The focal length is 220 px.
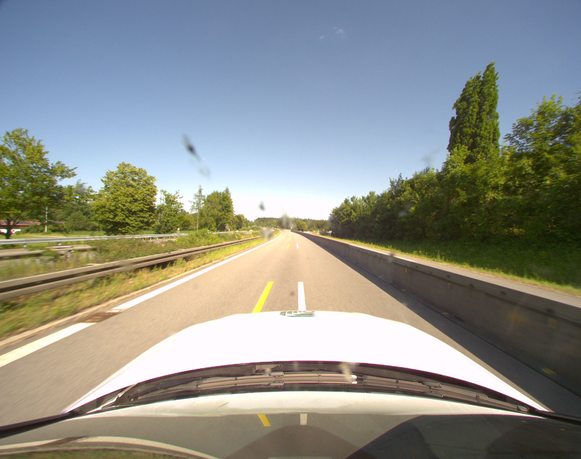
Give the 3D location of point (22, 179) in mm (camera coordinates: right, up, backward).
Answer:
(-19524, 3432, -15579)

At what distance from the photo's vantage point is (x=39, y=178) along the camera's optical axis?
1735cm

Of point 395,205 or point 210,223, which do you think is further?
point 210,223

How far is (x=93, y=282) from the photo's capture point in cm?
517

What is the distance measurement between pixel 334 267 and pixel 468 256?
33.9 feet

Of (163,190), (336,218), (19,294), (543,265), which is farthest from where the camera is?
(336,218)

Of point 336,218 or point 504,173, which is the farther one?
point 336,218

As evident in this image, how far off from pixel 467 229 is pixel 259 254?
15.4 m

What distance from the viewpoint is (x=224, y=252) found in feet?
39.9

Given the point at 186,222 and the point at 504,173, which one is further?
the point at 186,222

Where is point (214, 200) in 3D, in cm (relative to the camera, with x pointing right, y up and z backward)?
(-2023, 699, -5493)

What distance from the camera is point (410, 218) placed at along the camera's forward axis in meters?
20.5

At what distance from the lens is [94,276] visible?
4.92 metres

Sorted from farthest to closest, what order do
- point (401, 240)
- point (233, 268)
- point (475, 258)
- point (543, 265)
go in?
point (401, 240) → point (475, 258) → point (543, 265) → point (233, 268)

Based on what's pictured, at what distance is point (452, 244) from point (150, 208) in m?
33.3

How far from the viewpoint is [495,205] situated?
12561 mm

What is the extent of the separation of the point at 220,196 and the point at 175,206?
25680 millimetres

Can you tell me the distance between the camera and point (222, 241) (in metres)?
14.0

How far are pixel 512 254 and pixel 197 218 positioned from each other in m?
49.2

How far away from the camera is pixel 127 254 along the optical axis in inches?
258

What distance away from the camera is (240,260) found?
10934 millimetres

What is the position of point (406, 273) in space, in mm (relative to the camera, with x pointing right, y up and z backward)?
(2715, -1075, -5266)

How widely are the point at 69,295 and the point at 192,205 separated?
45401 millimetres
